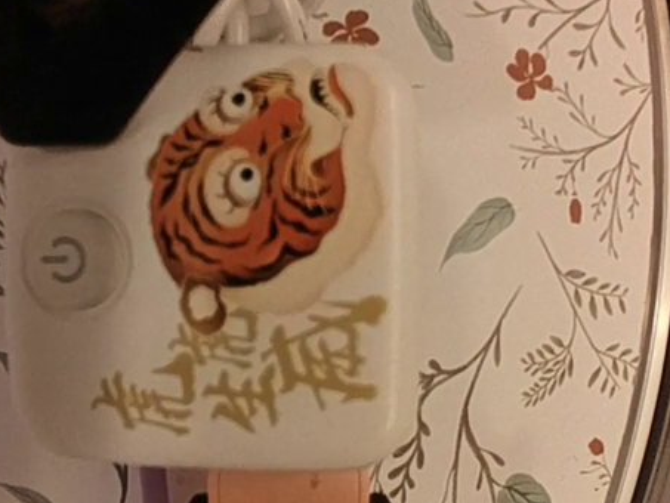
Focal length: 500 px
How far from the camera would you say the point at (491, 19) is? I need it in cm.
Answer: Depth: 15.8 centimetres.
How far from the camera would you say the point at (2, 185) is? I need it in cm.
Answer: Depth: 13.7 centimetres.
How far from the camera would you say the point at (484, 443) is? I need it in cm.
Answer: Depth: 15.8 centimetres.
